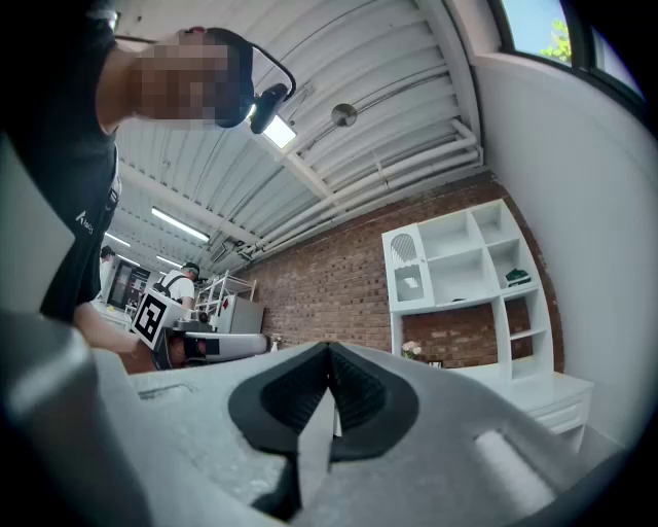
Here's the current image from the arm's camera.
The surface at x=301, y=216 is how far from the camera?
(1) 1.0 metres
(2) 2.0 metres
2
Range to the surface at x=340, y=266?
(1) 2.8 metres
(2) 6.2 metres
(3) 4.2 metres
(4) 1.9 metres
4
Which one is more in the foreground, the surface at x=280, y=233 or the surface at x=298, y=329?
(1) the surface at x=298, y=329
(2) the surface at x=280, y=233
1
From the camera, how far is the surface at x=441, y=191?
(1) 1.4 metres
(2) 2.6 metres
1
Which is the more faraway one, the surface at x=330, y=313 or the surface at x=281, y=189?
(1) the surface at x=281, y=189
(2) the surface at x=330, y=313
1
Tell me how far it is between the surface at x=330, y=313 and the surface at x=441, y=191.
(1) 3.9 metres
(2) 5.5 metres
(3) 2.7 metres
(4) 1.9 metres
4
